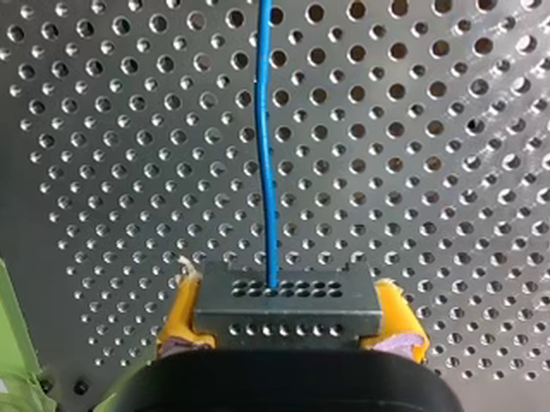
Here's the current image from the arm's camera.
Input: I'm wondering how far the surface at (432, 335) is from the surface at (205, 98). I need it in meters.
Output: 0.204 m or so.
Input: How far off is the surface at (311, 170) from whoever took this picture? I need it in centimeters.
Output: The camera is 29.1 cm from the surface at (311, 170).
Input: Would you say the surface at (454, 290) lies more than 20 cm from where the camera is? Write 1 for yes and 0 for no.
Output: 1
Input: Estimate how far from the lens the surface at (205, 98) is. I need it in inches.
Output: The surface at (205, 98) sits about 11.2 in away.
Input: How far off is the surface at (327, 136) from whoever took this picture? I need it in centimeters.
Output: 28.2 cm or so.
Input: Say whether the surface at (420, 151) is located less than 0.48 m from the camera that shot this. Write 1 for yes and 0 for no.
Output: 1
